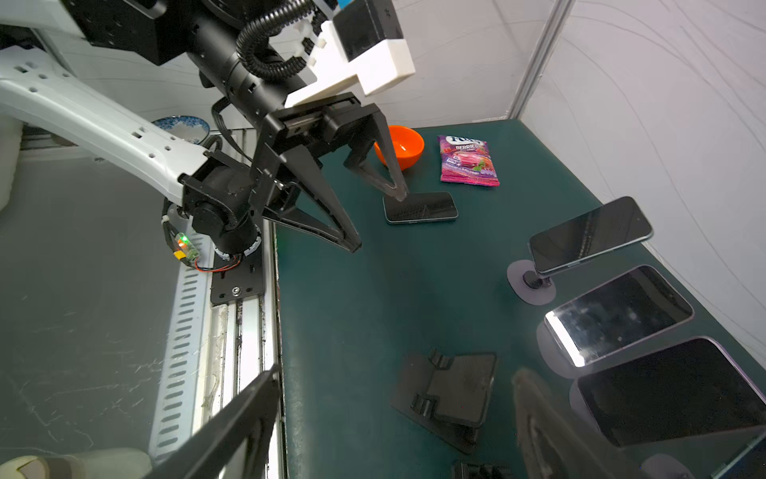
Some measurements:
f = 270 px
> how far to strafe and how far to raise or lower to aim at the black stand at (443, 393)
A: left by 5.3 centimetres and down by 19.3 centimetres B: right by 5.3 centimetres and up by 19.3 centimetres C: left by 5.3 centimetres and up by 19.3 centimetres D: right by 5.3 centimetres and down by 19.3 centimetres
D
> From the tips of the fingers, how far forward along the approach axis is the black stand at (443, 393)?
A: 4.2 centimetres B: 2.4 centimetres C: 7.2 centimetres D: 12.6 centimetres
D
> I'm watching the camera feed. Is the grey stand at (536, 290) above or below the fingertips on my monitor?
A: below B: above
B
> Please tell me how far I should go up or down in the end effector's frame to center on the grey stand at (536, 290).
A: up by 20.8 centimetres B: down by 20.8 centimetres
B
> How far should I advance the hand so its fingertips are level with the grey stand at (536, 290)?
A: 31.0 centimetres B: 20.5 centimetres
A
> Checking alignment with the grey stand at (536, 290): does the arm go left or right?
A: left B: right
B
